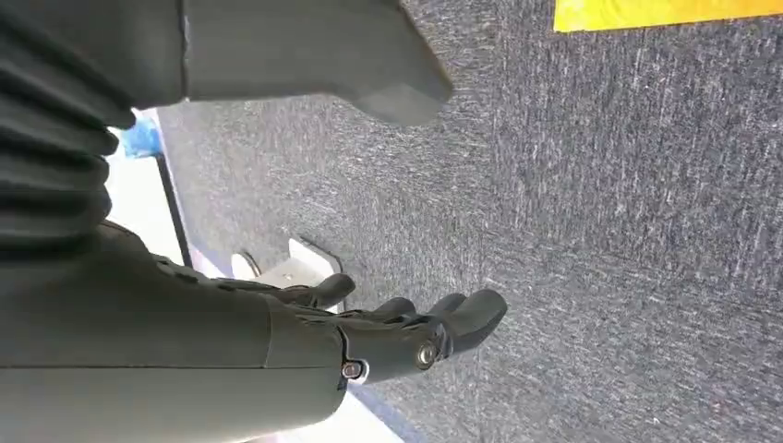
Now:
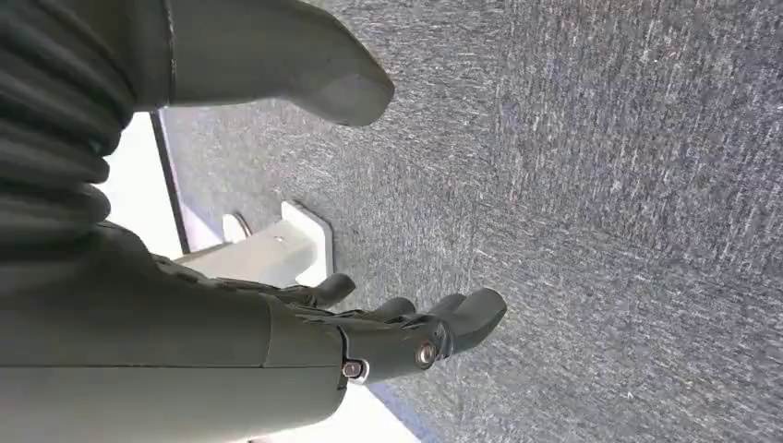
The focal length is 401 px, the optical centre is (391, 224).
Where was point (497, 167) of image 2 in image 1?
[500, 196]
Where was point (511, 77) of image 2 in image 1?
[507, 108]
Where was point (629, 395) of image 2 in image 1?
[655, 421]
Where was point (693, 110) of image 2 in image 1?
[689, 131]
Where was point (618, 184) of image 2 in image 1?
[622, 206]
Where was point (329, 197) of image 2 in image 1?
[335, 233]
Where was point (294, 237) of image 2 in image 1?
[302, 274]
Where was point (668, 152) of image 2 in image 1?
[668, 173]
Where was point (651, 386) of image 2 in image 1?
[677, 410]
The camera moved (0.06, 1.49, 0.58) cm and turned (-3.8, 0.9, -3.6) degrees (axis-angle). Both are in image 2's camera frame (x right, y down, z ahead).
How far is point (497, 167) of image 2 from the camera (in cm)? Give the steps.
Same point in image 1: (500, 196)
Lens distortion: small
Without the rotation = (500, 196) rotated by (3.8, -0.9, 3.6) degrees = (496, 176)
Disparity in y = 176 - 167 = 9 px, too small to triangulate
Depth ~ 71.7 cm
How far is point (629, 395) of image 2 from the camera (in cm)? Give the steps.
Same point in image 1: (655, 421)
Lens distortion: small
Without the rotation = (655, 421) rotated by (3.8, -0.9, 3.6) degrees = (627, 402)
Disparity in y = 402 - 395 = 7 px, too small to triangulate
Depth ~ 66.3 cm
